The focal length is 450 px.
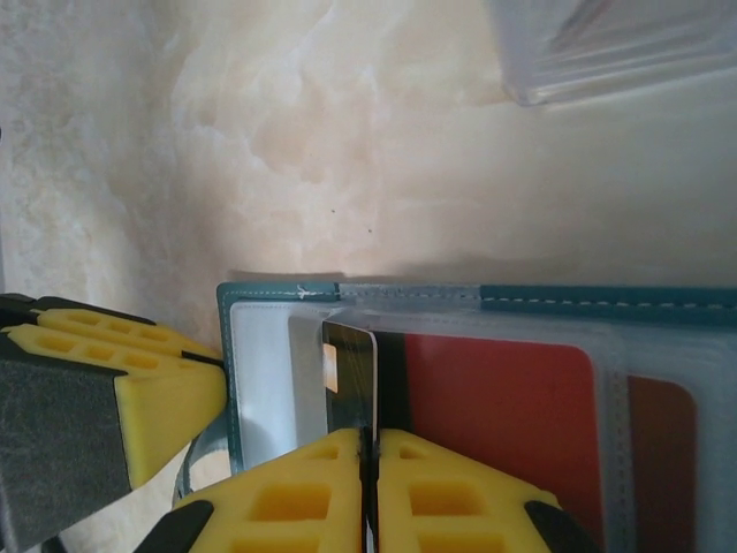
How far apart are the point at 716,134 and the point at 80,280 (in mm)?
312

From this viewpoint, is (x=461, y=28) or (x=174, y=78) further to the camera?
(x=174, y=78)

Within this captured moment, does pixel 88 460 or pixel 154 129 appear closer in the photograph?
pixel 88 460

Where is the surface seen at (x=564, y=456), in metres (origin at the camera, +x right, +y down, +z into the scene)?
(0.035, 0.031, 0.080)

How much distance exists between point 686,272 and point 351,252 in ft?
0.240

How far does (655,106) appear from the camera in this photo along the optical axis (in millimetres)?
71

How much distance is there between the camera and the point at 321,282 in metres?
0.128

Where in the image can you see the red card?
[507,426]

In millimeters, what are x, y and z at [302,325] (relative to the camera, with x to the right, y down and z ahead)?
(-19, 12, 129)

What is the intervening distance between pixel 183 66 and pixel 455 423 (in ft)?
0.515

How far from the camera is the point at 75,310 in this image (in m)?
0.160

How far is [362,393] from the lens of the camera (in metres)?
0.103

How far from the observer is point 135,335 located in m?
0.157

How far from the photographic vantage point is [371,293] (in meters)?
0.116

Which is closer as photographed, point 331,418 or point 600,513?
point 600,513

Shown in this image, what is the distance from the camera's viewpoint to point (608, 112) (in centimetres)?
7.5

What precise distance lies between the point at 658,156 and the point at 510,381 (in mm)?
45

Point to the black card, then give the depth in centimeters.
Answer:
(350,375), 10.9 centimeters

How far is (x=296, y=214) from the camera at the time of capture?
0.435 feet
